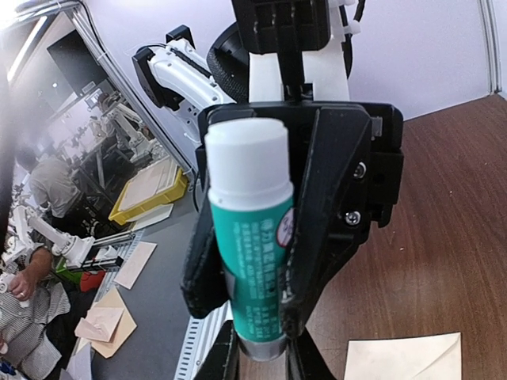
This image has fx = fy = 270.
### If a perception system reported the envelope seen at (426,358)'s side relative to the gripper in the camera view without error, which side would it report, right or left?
Right.

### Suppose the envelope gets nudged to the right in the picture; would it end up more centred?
No.

